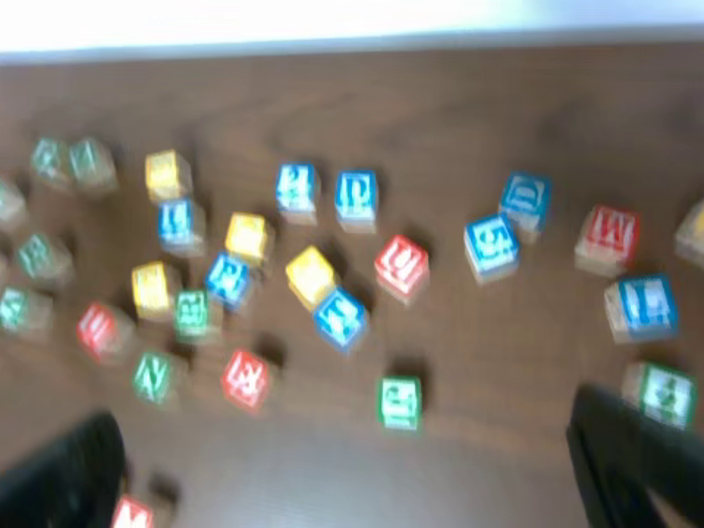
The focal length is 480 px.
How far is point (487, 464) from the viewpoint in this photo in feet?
1.12

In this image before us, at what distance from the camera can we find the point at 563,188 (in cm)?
38.1

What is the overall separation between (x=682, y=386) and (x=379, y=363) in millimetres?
197

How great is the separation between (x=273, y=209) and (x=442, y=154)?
0.503 ft

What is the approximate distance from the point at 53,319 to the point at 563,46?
52.2 centimetres

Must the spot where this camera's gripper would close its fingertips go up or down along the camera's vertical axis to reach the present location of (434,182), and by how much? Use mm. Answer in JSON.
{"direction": "up", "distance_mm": 102}

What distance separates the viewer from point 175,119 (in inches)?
18.44

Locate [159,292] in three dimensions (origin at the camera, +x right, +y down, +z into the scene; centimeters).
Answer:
(-16.1, 2.4, 38.9)

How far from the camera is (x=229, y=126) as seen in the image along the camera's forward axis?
454 millimetres

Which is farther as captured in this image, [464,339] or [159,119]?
[159,119]

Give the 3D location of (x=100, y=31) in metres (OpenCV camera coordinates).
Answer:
(-0.269, -0.249, 0.492)

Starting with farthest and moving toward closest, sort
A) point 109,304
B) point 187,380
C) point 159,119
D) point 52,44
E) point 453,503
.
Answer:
point 52,44 > point 159,119 > point 109,304 > point 187,380 > point 453,503

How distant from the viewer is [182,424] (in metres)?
0.39

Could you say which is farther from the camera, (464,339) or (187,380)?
(187,380)

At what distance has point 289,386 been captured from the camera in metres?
0.38

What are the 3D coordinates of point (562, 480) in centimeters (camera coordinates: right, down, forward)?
(14.3, 14.8, 33.0)

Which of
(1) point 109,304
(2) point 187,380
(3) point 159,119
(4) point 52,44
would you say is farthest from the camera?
(4) point 52,44

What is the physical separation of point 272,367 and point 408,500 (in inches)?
5.48

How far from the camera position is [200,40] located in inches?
19.14

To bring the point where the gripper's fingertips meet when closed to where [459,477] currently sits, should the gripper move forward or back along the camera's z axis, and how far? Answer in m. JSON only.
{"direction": "forward", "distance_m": 0.247}

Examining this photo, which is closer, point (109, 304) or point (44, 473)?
point (44, 473)

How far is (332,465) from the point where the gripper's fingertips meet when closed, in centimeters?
28.9

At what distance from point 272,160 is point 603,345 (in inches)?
12.17

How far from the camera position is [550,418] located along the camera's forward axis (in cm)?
34.1

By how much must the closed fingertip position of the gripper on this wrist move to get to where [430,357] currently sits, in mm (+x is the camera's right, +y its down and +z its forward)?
(64, 37, 271)

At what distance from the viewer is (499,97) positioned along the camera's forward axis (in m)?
0.41

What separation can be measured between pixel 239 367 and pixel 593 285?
271 millimetres
